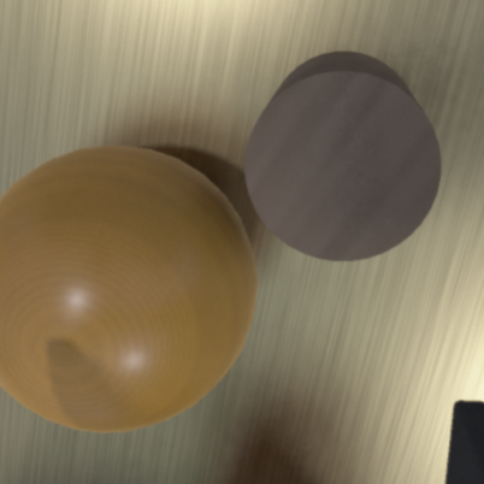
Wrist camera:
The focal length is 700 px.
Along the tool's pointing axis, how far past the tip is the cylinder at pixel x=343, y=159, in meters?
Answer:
Approximately 0.035 m.
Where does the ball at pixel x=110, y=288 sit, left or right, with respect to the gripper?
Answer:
Left.
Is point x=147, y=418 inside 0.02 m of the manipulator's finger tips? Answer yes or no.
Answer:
No.
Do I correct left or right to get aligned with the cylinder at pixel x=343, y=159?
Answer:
Should be right.
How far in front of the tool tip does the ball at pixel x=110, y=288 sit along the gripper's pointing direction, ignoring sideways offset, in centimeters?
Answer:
About 2.4 cm, forward only.
